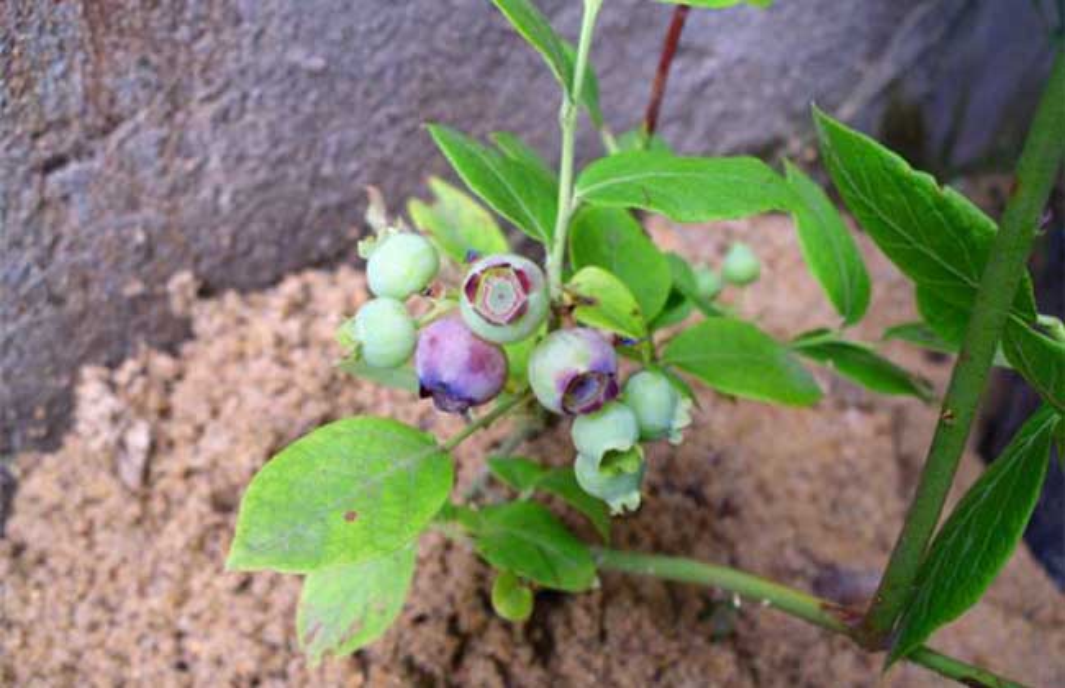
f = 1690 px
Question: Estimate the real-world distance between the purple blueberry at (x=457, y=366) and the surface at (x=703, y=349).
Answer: 0.078 m

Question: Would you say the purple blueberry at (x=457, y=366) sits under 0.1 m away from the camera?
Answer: no

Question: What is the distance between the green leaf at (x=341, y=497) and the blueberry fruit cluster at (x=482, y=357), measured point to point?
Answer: 0.032 m

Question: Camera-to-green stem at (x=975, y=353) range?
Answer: 0.260 m

